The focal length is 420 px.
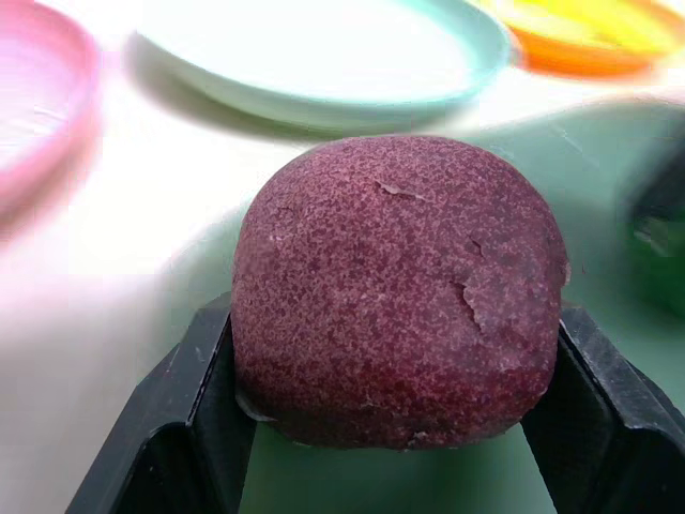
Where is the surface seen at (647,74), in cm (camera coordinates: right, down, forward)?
(20.1, -12.2, 27.4)

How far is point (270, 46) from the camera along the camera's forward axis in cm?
22.7

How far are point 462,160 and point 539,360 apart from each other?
0.036 meters

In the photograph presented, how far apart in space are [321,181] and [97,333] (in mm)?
72

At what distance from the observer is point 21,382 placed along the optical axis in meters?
0.094

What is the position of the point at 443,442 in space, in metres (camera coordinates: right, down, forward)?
(0.015, 0.026, 0.060)

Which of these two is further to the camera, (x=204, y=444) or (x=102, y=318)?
(x=102, y=318)

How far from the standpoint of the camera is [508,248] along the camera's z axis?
67 mm

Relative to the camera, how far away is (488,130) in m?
0.196

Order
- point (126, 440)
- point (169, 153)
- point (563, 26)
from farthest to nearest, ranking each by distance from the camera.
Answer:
point (563, 26), point (169, 153), point (126, 440)

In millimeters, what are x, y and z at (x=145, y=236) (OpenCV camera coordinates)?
(-60, -7, 128)

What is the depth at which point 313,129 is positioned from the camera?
0.172 m

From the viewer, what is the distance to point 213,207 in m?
0.141

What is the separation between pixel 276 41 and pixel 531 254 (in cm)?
21.5

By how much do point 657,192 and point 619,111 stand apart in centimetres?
16.3

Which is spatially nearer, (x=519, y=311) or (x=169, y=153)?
(x=519, y=311)

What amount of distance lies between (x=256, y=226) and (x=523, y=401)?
2.05 inches

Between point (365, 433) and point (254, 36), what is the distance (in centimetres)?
23.3

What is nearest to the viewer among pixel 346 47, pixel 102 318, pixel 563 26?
pixel 102 318

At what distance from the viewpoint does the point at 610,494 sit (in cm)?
6.3

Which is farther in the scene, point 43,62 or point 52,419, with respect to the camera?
point 43,62

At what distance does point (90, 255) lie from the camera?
4.76 inches

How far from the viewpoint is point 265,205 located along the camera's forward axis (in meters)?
0.077
